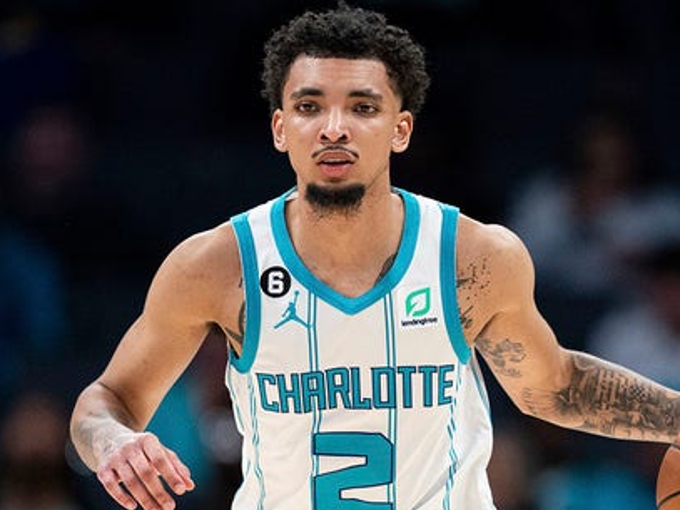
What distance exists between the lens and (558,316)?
1882cm

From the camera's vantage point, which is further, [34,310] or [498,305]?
[34,310]

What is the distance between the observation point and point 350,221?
9.99 meters

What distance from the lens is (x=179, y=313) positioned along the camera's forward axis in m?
9.92

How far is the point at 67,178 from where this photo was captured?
19508mm

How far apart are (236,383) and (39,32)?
10.3 metres

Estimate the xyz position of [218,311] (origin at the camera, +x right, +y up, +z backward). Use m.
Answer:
(-0.34, -0.16, -9.96)

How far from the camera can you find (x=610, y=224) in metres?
18.9

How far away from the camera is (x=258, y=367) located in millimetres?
9876

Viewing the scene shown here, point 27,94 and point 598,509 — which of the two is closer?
point 598,509

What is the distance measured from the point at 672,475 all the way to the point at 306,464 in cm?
99

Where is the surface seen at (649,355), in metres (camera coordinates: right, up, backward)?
(1.51, -0.49, -17.68)

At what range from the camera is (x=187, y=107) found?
20942 millimetres

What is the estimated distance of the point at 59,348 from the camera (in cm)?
1881

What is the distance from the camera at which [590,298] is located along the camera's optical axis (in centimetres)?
1887

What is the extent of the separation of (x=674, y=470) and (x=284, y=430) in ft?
3.50

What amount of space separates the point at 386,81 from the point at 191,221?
1013 centimetres

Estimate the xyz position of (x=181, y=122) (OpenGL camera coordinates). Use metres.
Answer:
(-0.92, 0.76, -20.85)

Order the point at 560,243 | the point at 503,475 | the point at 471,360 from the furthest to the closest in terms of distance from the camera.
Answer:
the point at 560,243 → the point at 503,475 → the point at 471,360

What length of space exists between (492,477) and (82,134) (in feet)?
15.5

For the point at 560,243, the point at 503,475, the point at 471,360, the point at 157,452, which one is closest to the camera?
the point at 157,452

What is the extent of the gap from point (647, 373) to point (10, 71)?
436cm

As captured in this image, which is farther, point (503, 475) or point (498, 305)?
point (503, 475)
